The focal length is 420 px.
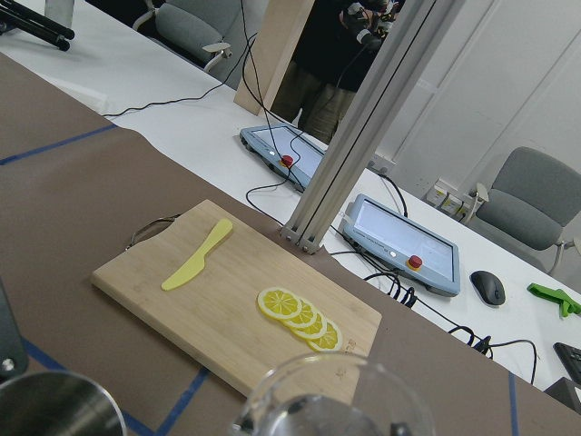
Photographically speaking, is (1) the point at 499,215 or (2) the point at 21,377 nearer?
(2) the point at 21,377

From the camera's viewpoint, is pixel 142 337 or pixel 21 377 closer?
pixel 21 377

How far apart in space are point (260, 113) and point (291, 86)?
373 millimetres

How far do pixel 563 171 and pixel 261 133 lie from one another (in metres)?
1.654

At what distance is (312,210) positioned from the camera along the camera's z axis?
656 mm

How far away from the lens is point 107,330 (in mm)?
453

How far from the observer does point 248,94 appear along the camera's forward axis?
4.289 ft

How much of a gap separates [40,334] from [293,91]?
1395 mm

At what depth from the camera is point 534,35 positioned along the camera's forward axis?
81.41 inches

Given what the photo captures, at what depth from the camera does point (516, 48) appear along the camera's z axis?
83.24 inches

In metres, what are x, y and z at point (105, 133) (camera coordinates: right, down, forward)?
(-0.324, -0.144, 0.732)

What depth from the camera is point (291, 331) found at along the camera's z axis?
53.2cm

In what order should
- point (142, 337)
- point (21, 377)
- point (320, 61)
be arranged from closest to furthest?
1. point (21, 377)
2. point (142, 337)
3. point (320, 61)

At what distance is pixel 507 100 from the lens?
7.315ft

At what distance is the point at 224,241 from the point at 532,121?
2198 millimetres

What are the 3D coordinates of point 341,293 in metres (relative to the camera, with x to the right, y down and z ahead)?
(0.076, 0.116, 0.630)

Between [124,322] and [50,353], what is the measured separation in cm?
7.9

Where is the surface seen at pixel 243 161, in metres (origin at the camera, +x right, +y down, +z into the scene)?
(-0.122, -0.141, 1.071)

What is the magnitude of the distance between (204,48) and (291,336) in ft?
6.190

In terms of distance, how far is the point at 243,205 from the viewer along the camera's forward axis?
0.727m

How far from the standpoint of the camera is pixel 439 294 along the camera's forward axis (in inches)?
37.44

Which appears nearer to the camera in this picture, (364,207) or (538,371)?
(538,371)

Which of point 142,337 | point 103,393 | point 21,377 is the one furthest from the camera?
point 142,337
